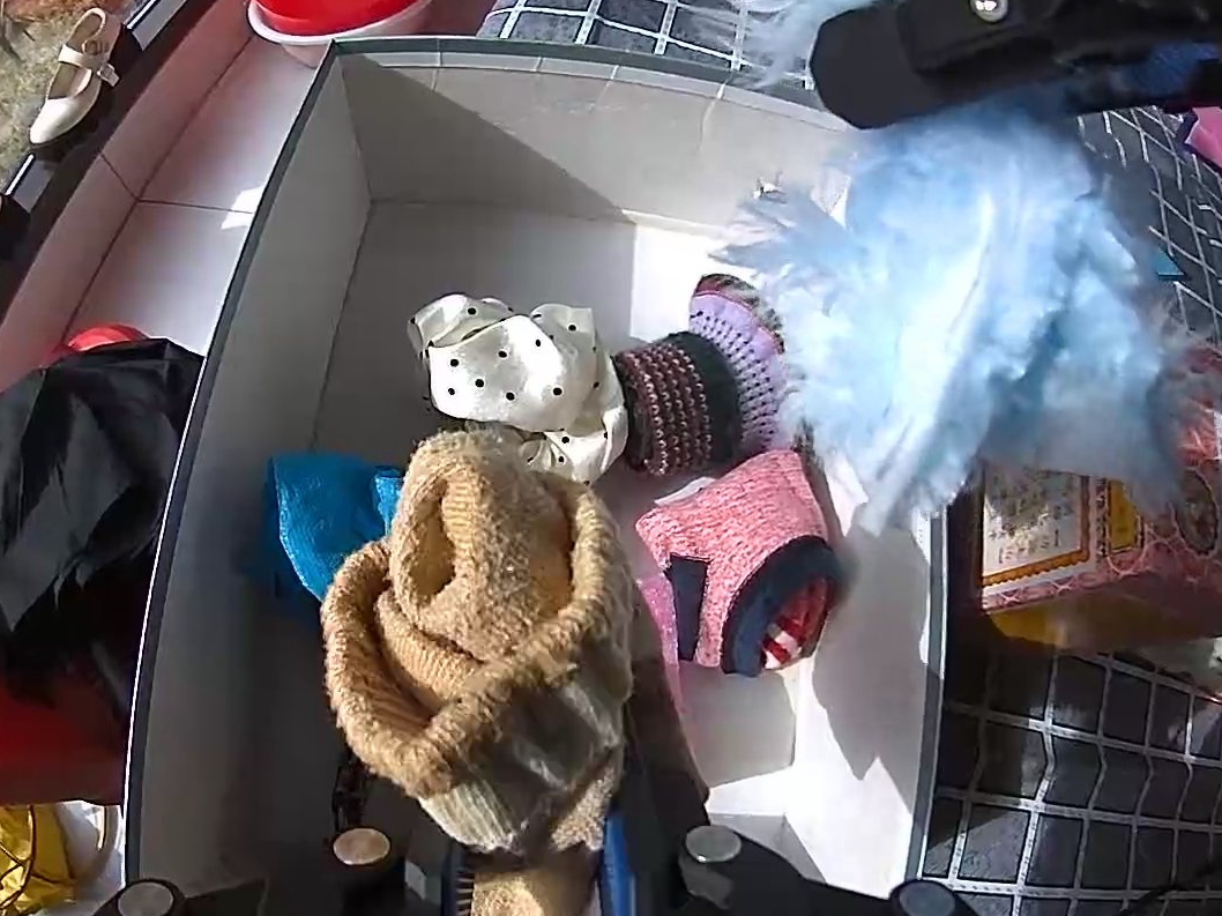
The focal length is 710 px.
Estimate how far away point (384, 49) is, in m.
0.204
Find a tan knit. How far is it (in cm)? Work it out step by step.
Position in the image: (481, 647)
Edge pixels: (327, 690), (634, 696)
Size in pixels = √((634 - 327)² + (696 - 690)²) = 307 px
True size ≈ 4.0 cm
Distance = focal length · true size / size in pixels = 710 · 4.0 / 307 = 9.3 cm
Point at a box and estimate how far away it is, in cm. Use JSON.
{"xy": [273, 229], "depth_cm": 19.1}
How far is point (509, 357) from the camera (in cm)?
21.4
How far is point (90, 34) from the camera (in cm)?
67.4
